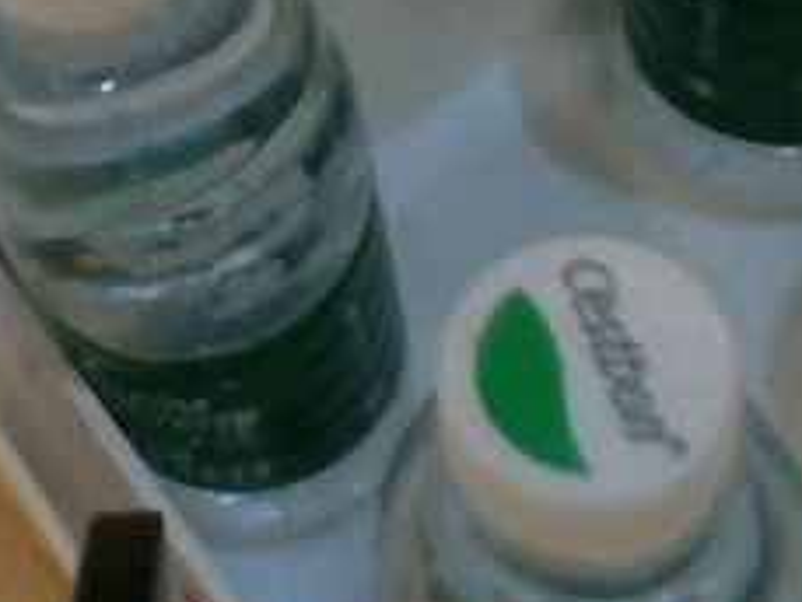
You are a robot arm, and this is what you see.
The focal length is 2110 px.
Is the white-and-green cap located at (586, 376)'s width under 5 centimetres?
yes
